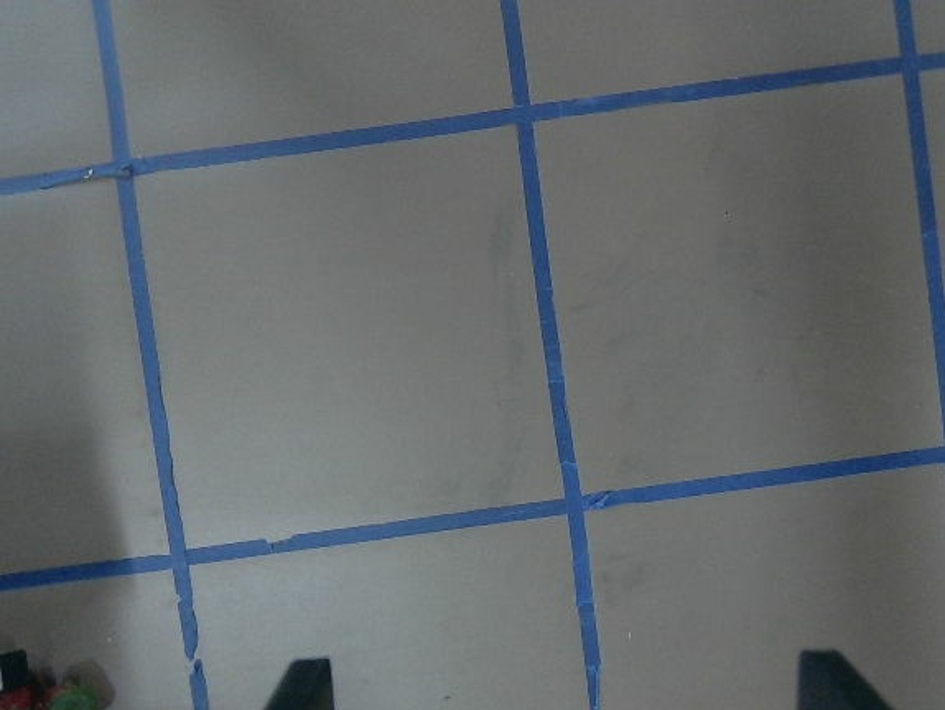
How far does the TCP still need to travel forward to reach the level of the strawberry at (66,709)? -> Ignoring sideways offset, the strawberry at (66,709) is ahead of the fingertips along the gripper's axis by 267 millimetres.
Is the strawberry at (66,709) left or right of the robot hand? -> From the hand's current position, the strawberry at (66,709) is to the left.
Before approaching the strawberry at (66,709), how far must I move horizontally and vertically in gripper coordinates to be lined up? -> In the end effector's frame, pointing the fingers straight at the strawberry at (66,709) calls for a shift of 270 millimetres left and 153 millimetres down.
